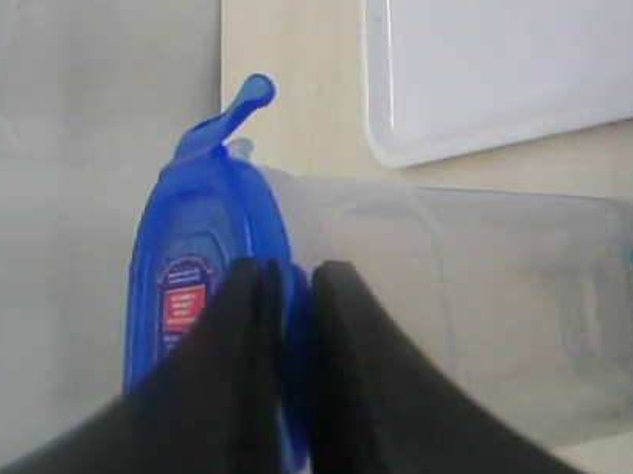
I'm wondering how far point 160,111 is from point 430,5. (in inches) Number only.

12.2

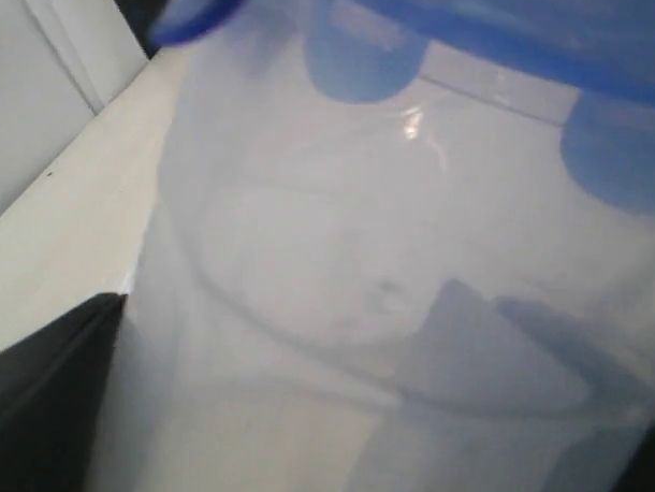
I'm wondering how far point 43,190 is from point 48,283. (in inches) Number only.

7.5

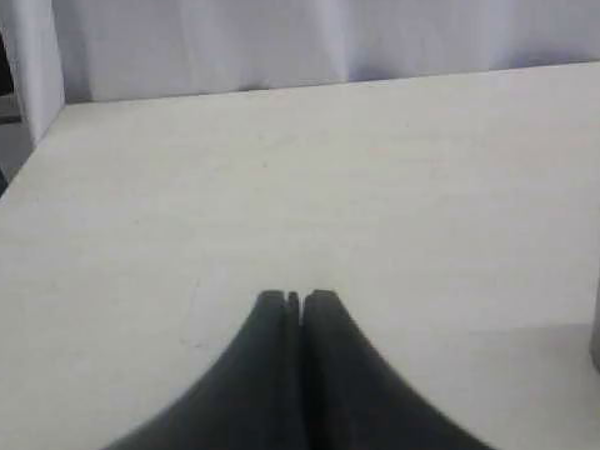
I'm wondering how far point 526,138 is from point 141,368. (in inches) Number only.

14.8

